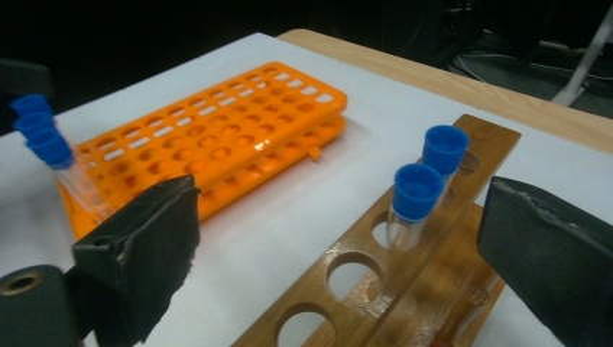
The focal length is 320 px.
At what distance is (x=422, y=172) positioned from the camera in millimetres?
111

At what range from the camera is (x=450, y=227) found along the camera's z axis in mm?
141

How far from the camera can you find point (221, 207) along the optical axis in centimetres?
27.4

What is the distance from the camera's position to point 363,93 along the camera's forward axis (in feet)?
1.273

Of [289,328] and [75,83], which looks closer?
[289,328]

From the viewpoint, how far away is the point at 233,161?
0.798ft

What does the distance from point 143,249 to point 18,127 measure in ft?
0.565

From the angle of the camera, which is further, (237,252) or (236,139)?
(236,139)

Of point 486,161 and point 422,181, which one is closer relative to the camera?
point 422,181

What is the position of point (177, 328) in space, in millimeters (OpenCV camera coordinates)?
(-84, 101, 203)

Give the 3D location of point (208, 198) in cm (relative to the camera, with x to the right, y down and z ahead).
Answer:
(-7.8, 2.1, 25.3)

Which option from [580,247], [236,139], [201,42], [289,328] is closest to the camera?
[580,247]

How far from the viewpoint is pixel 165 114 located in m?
0.300

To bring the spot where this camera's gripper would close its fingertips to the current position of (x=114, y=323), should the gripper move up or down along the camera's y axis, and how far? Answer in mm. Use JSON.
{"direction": "down", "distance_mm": 22}

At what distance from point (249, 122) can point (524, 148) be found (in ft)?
0.848

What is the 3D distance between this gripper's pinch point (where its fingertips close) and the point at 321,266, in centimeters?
3.8

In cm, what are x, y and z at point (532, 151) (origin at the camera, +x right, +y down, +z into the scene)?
(21.2, -2.1, 29.1)

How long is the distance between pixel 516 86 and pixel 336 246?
1777 millimetres

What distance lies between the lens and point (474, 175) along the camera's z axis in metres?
0.161

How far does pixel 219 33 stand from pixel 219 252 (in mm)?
1177

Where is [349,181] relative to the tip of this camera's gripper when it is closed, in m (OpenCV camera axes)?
(0.030, 0.001, 0.171)

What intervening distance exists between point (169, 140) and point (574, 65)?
80.97 inches

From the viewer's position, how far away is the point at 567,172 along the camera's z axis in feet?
0.881

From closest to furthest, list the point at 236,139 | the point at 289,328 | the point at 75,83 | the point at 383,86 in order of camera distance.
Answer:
the point at 289,328 < the point at 236,139 < the point at 383,86 < the point at 75,83

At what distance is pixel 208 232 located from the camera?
0.257 meters

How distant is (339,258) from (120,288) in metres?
0.094

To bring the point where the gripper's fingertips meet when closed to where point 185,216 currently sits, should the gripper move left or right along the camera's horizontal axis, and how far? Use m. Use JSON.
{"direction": "left", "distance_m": 0.039}
